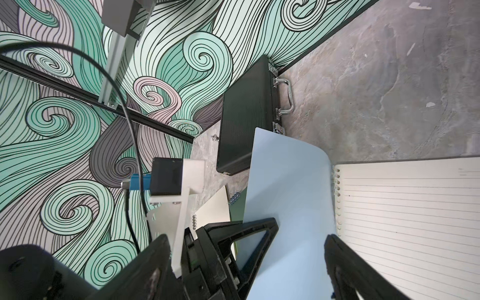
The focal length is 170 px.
Compared with the fingertips, the page near 402,220 sits off to the side by 20.6 cm to the right.
The page near 402,220 appears at a camera distance of 22.0 cm.
